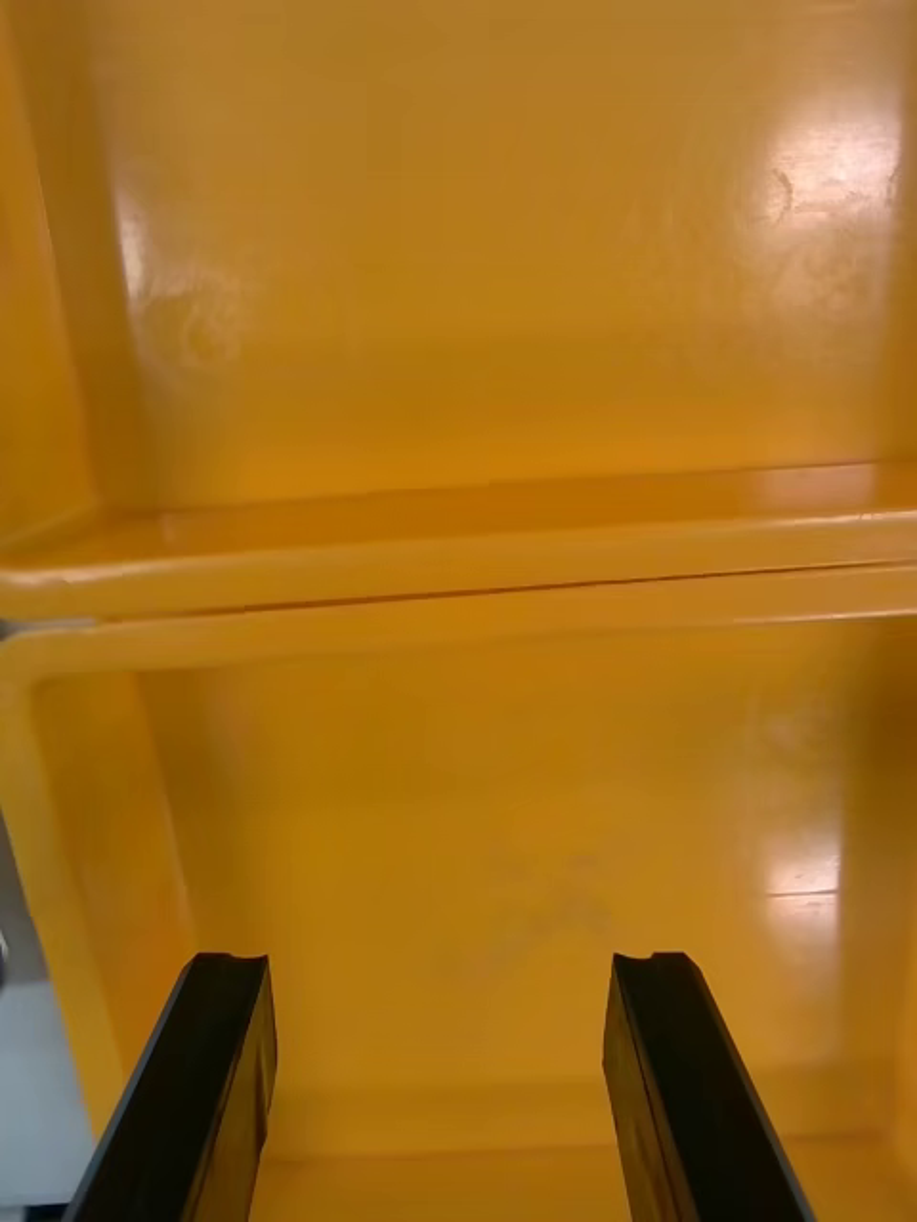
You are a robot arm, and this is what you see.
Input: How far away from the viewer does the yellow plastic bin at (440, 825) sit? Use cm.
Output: 29.9 centimeters
